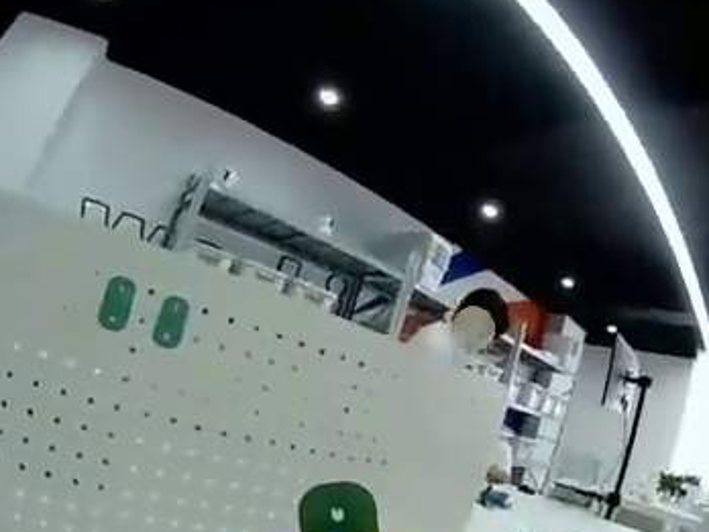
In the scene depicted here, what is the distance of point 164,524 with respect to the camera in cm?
32.4

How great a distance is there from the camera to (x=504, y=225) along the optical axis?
4.154 meters

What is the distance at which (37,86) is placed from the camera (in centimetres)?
190.1

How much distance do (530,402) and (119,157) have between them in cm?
419.9

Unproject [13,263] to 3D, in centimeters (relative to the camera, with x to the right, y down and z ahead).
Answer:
(-27.6, -1.5, 27.2)

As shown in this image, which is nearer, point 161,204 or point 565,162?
point 161,204

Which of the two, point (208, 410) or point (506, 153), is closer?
point (208, 410)

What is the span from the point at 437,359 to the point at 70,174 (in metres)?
2.667

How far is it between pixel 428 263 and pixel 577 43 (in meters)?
2.037

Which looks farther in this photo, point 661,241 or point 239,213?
point 661,241

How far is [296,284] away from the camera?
2513mm

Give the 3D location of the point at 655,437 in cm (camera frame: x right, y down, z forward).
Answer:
(402.3, 203.0, 433.2)

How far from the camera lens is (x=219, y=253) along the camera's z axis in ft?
7.506

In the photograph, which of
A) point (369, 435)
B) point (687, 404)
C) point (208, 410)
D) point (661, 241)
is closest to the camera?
point (208, 410)

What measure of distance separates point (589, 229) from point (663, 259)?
96.8 centimetres

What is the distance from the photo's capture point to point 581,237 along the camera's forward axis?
3926mm

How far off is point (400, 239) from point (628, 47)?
7.278ft

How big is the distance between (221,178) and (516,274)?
3667 mm

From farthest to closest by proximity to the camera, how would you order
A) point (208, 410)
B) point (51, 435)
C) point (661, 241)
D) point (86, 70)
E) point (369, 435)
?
point (661, 241) > point (86, 70) > point (369, 435) > point (208, 410) > point (51, 435)

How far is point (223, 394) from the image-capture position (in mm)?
370

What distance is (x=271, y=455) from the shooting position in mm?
393

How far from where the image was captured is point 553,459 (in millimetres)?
4318

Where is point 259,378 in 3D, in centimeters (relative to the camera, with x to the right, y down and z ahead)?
(-9.0, 10.5, 39.2)
